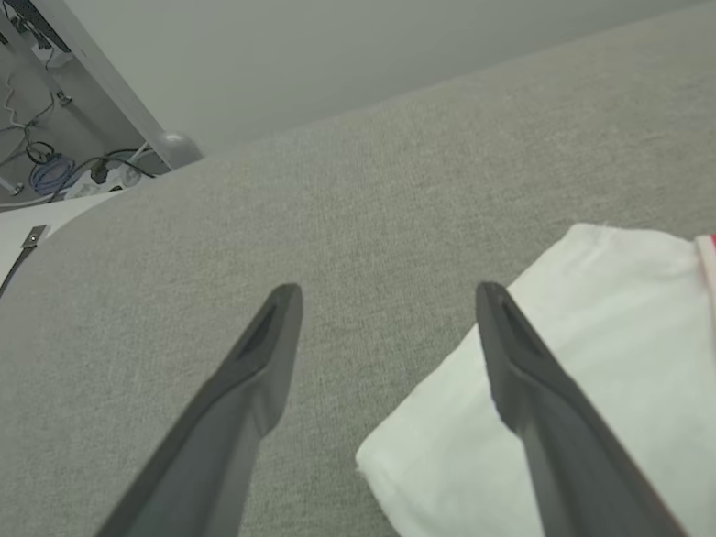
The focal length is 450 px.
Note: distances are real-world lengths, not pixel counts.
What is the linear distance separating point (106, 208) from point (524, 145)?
28.7 centimetres

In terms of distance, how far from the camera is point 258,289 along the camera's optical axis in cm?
21.6

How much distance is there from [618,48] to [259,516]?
0.990 feet

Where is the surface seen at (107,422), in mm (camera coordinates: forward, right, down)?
(203, -114, 70)

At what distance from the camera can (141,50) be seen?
470mm

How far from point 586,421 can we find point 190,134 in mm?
584

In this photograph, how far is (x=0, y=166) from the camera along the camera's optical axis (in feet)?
3.862

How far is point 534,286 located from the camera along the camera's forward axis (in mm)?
169

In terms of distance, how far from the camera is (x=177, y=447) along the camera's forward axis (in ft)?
0.218

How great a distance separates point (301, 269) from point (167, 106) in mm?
415

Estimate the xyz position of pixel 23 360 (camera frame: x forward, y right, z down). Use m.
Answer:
(0.250, -0.188, 0.052)

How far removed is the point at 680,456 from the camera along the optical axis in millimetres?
130

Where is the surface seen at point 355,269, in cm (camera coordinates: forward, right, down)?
(20.5, -0.1, 0.1)

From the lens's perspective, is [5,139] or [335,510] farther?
[5,139]

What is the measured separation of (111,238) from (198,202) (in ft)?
0.213

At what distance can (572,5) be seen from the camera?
0.467m

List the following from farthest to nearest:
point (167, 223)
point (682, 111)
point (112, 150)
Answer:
point (112, 150) > point (167, 223) > point (682, 111)

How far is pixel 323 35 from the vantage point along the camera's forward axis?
0.471m

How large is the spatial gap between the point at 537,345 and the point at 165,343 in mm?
186

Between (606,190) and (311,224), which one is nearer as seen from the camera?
(606,190)

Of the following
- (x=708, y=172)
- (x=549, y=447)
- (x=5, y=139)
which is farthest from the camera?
(x=5, y=139)

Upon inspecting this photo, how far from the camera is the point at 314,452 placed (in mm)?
165

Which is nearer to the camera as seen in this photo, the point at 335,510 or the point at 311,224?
the point at 335,510
